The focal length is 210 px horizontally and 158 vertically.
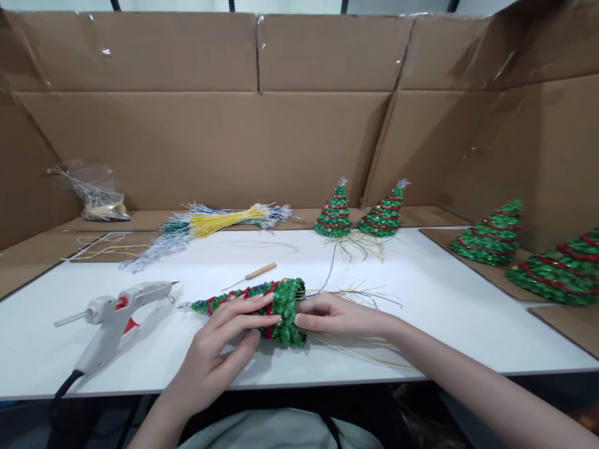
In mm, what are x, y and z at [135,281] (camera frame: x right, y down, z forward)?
(-308, 142, 363)

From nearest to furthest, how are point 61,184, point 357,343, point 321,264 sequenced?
1. point 357,343
2. point 321,264
3. point 61,184

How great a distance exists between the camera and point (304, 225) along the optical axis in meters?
0.610

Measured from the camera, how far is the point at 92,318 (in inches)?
8.29

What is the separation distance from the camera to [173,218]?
575mm

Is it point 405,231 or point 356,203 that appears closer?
point 405,231

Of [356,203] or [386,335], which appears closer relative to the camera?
[386,335]

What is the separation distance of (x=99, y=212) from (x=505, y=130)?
3.794 feet

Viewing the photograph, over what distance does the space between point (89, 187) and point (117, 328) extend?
638 mm

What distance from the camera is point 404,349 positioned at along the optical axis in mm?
261

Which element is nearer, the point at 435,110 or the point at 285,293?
the point at 285,293

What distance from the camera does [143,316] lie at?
0.982 ft

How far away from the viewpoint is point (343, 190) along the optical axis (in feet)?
1.704

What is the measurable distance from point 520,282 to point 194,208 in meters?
0.787

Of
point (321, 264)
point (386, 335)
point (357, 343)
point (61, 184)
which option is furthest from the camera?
point (61, 184)

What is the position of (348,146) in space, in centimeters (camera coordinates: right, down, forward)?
(14.3, -31.1, 63.1)

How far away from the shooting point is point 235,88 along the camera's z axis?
48.7cm

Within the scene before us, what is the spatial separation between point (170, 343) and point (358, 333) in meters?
0.244

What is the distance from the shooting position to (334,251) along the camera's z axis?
0.499 meters

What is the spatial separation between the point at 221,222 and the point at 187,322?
0.327 m

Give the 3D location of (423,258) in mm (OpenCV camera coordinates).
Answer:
(270, 97, 500)

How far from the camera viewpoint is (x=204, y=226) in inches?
21.03

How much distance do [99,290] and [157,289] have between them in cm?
15.6
